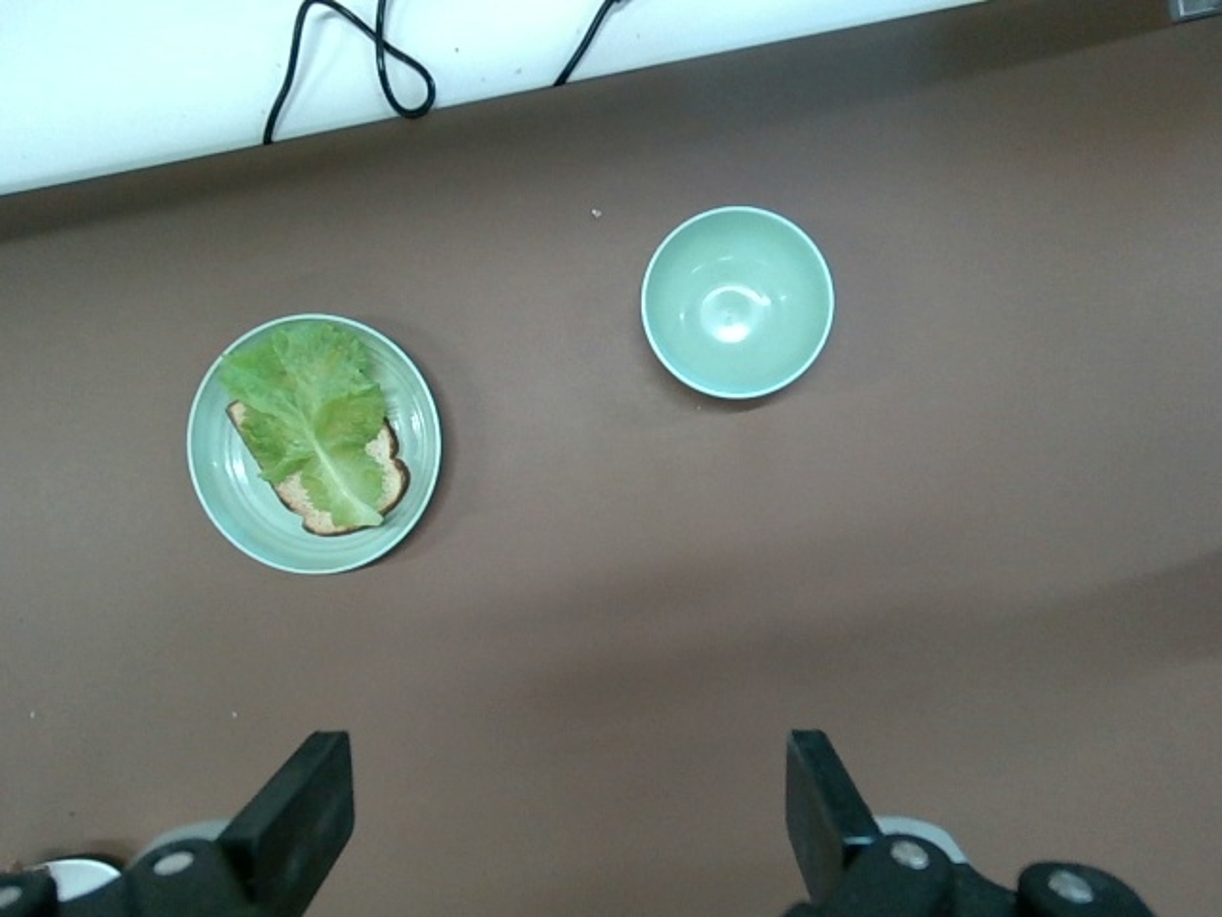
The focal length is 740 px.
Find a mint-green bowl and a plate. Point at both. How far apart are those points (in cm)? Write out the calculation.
Mint-green bowl: at (736, 291), depth ≈ 55.9 cm
Plate: at (243, 507), depth ≈ 57.8 cm
Offset in the image plane ≈ 41.7 cm
Depth offset = 57.8 − 55.9 = 1.9 cm
Distance = √(offset in the image plane² + depth offset²) = √(41.7² + 1.9²) = 41.7 cm
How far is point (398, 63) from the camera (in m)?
0.582
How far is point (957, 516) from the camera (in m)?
0.566
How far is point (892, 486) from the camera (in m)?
0.568
